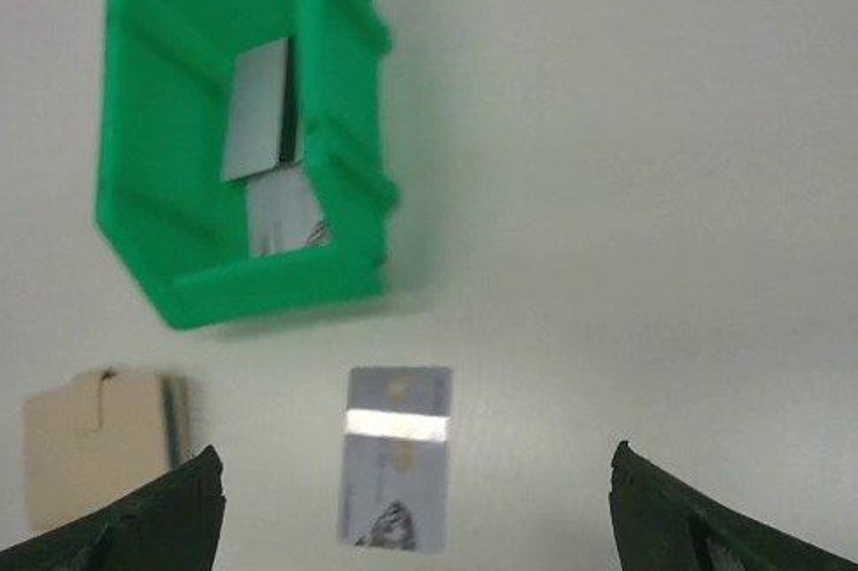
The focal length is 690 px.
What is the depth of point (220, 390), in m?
0.37
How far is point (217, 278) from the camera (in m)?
0.32
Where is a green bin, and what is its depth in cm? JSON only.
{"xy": [185, 13], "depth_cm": 35.8}
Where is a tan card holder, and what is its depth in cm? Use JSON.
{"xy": [104, 434], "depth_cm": 36.5}
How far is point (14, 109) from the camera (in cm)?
47.0
